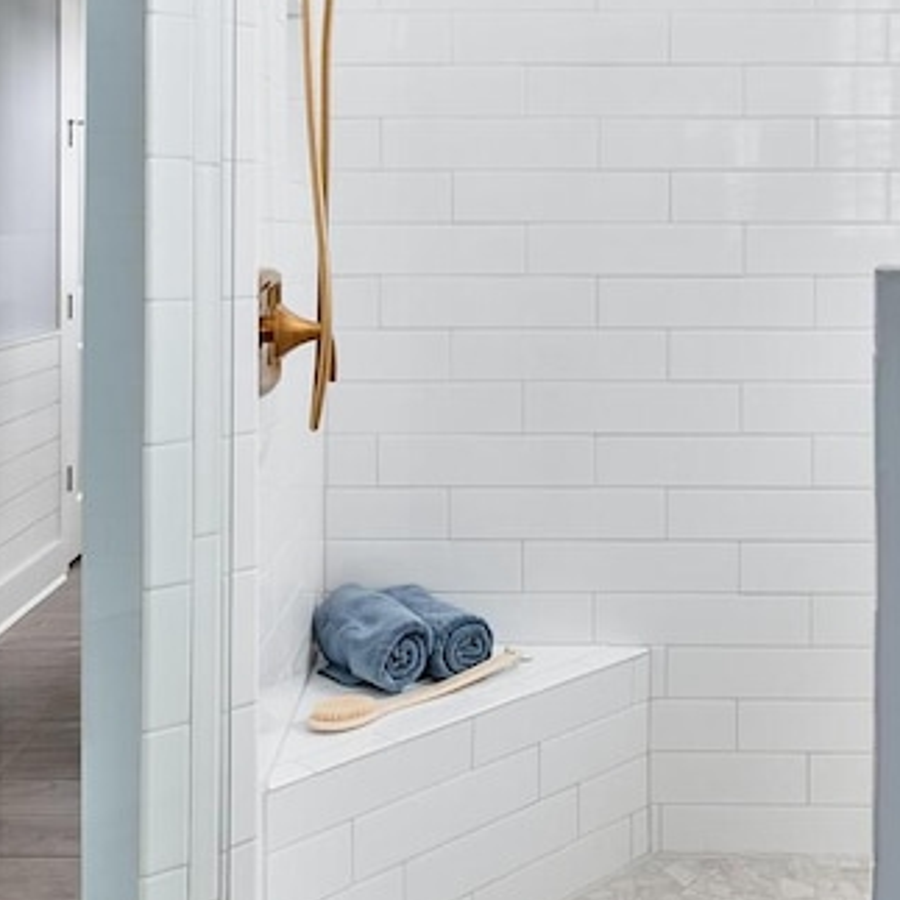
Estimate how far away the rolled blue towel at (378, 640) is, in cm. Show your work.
Edge pixels: (311, 640), (430, 640)
Physical span across the view: about 18.6 cm
Apparent span = 430 - 311 = 119 px
Focal length: about 1550 px
Distance from the camera = focal length * physical span / apparent span = 1550 * 18.6 / 119 = 242.3 cm
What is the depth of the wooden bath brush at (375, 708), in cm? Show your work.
Edge pixels: (304, 721), (516, 665)
Physical span across the view: about 31.9 cm
Apparent span = sqrt((516 - 304)^2 + (721 - 665)^2) = 219 px
Distance from the camera = focal length * physical span / apparent span = 1550 * 31.9 / 219 = 225.8 cm
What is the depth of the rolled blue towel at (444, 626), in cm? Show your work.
Edge pixels: (413, 585), (452, 678)
Physical span across the view: about 16.4 cm
Apparent span = sqrt((452 - 413)^2 + (678 - 585)^2) = 101 px
Distance from the camera = focal length * physical span / apparent span = 1550 * 16.4 / 101 = 251.7 cm
